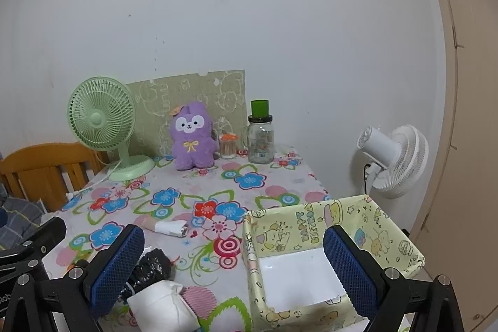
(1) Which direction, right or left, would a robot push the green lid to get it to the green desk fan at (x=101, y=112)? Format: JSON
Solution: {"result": "left"}
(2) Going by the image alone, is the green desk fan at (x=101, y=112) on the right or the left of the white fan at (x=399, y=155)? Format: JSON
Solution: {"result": "left"}
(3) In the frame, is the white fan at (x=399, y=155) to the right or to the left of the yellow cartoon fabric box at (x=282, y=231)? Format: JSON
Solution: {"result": "right"}
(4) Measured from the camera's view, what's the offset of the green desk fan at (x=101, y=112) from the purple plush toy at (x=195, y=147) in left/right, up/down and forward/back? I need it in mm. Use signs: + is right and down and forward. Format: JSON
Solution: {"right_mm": -236, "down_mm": -87, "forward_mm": -152}
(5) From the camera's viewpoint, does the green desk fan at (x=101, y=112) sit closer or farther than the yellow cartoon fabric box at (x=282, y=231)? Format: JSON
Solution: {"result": "farther"}
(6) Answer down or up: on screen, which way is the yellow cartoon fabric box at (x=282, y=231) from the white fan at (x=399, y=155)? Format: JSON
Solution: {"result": "down"}
